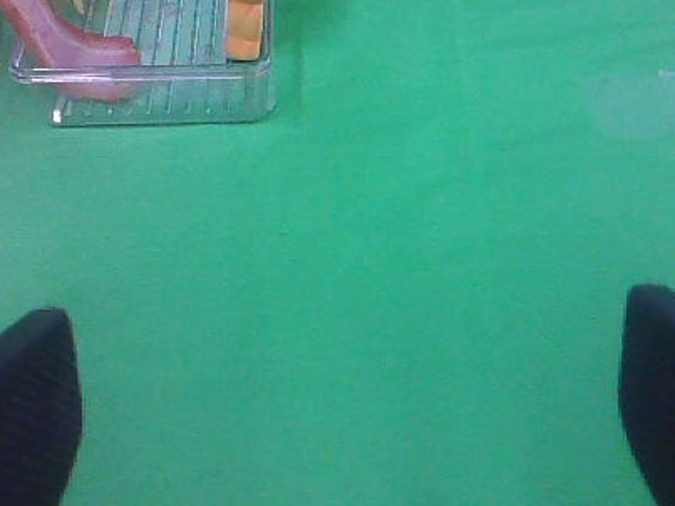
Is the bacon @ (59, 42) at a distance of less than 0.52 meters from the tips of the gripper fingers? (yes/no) Yes
